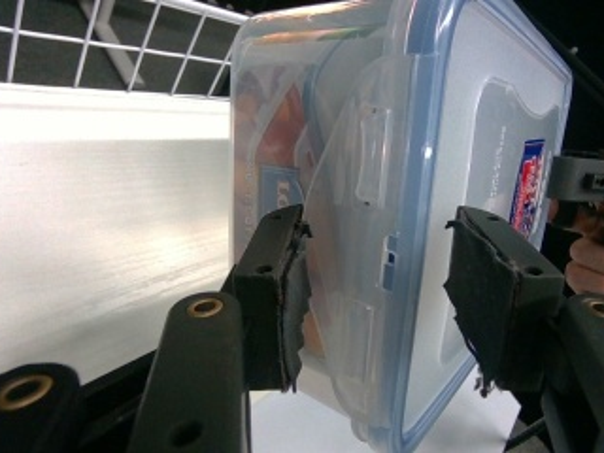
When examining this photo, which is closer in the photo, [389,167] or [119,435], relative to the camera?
[119,435]

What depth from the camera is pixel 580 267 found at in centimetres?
28.5

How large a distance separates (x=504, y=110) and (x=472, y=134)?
0.037 metres

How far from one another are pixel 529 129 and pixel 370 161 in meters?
0.154

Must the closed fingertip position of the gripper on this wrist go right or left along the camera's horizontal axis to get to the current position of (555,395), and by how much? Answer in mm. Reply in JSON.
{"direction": "right", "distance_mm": 21}

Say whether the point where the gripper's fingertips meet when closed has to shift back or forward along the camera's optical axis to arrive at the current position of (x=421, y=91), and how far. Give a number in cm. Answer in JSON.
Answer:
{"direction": "back", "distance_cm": 2.4}

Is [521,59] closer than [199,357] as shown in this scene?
No

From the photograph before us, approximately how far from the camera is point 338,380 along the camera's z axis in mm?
127

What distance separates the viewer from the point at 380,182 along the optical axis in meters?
0.097

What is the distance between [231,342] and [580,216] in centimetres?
31.0

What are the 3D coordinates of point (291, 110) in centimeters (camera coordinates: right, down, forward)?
(-0.3, -3.5, 12.4)

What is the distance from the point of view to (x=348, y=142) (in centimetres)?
10.3

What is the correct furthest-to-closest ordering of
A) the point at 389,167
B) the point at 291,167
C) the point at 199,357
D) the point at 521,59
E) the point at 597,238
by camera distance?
the point at 597,238 > the point at 521,59 > the point at 291,167 > the point at 389,167 > the point at 199,357

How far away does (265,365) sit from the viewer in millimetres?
82

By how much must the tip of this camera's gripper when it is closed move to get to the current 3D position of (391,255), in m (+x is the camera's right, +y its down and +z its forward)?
(0.001, 0.000, -0.014)

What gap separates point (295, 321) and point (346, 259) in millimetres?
29

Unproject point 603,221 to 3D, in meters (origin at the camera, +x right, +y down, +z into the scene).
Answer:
(0.215, -0.003, 0.272)

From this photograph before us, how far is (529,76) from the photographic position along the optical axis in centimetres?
18.9

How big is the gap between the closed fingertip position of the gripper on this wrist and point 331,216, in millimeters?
16

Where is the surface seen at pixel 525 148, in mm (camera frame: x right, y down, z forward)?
(118, -41, 205)

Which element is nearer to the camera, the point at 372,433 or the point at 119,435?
the point at 119,435

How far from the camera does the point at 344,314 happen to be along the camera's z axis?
11.7cm

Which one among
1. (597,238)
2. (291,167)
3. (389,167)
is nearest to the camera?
(389,167)

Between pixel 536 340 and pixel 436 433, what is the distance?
1.476 ft

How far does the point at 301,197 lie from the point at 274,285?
0.056m

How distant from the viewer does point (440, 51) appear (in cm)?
8.6

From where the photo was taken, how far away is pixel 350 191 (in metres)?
0.105
